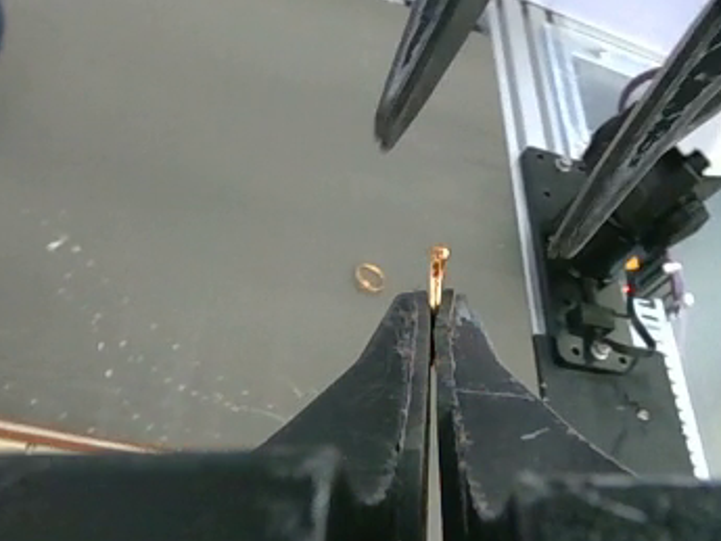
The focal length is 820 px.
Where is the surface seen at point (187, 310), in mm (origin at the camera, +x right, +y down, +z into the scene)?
(-97, 22, 475)

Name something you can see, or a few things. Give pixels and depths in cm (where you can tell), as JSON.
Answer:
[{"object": "tiny gold-coloured ring", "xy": [435, 262]}, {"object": "dark grey table", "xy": [126, 189], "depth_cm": 50.1}]

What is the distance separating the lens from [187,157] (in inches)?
20.93

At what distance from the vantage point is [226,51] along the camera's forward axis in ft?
1.96

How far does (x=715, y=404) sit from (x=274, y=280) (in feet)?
1.14

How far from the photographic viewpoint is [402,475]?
2.86 inches

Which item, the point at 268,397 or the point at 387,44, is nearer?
the point at 268,397

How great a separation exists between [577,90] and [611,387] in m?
0.32

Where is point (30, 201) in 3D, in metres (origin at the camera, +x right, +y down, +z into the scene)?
(-0.184, -0.039, 0.471)

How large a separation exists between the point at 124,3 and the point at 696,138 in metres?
0.40

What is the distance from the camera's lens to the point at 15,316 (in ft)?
1.43

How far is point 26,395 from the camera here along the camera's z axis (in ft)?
1.36

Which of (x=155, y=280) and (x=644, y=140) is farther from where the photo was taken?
(x=155, y=280)

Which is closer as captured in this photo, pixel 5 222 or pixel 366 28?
pixel 5 222

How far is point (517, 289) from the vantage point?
0.59 meters

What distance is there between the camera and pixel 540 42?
2.546 feet

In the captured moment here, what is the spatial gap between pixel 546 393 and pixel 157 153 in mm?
298

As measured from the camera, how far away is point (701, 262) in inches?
27.04
